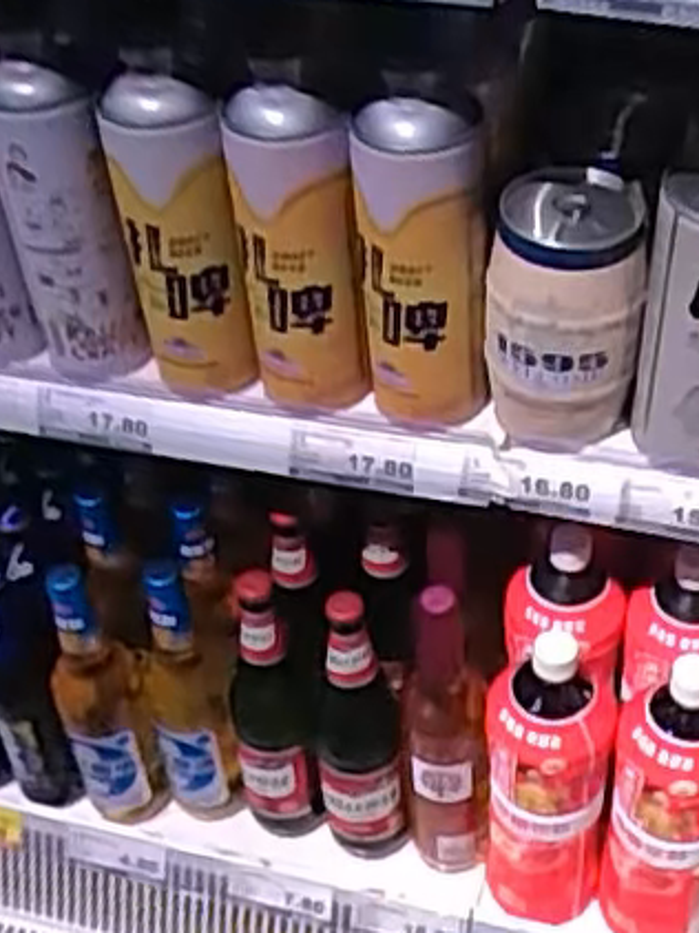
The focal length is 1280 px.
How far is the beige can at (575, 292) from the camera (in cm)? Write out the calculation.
Edge pixels: (570, 167), (561, 450)
Actual size ≈ 17.9 cm
Size in pixels = √((570 − 561)² + (450 − 167)²) = 283 px
Distance = focal length × actual size ÷ size in pixels = 1280 × 17.9 ÷ 283 = 81.0 cm
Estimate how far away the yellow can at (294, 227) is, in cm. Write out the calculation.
Edge pixels: (279, 83), (309, 409)
Actual size ≈ 21.1 cm
Size in pixels = √((309 − 279)² + (409 − 83)²) = 327 px
Distance = focal length × actual size ÷ size in pixels = 1280 × 21.1 ÷ 327 = 82.6 cm
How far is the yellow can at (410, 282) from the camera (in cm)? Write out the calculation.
Edge pixels: (412, 97), (429, 425)
Actual size ≈ 20.9 cm
Size in pixels = √((429 − 412)² + (425 − 97)²) = 328 px
Distance = focal length × actual size ÷ size in pixels = 1280 × 20.9 ÷ 328 = 81.6 cm
